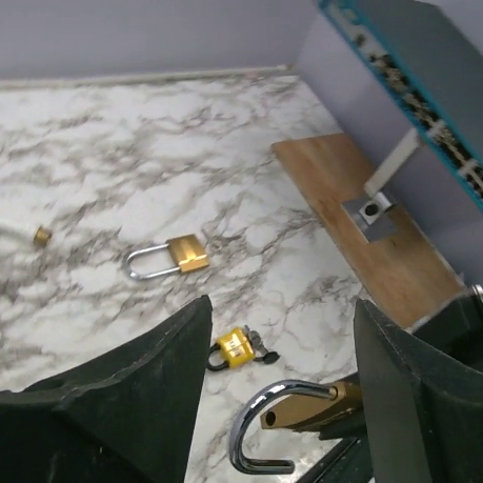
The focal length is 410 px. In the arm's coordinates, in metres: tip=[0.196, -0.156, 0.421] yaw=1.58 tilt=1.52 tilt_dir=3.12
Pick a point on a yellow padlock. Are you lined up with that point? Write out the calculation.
Yellow padlock: at (236, 349)
Going straight down, the gripper lands at: (136, 477)
Error right in the image ≈ 0.089 m
Error up in the image ≈ 0.153 m
Image right, in the arm's axes = (cos(yaw), sin(yaw)) = (cos(1.58), sin(1.58)) = (-0.009, 1.000)
Image up, in the arm's axes = (-sin(yaw), cos(yaw)) = (-1.000, -0.009)
Move = error right × image right + error up × image up = 0.089 × (-0.009, 1.000) + 0.153 × (-1.000, -0.009) = (-0.154, 0.088) m
Goal = tip + move = (0.196, -0.156) + (-0.154, 0.088) = (0.042, -0.068) m
Distance to move = √((-0.154)² + 0.088²) = 0.177 m
Lined up (within 0.02 m)? 0.177 ≥ 0.02, so no
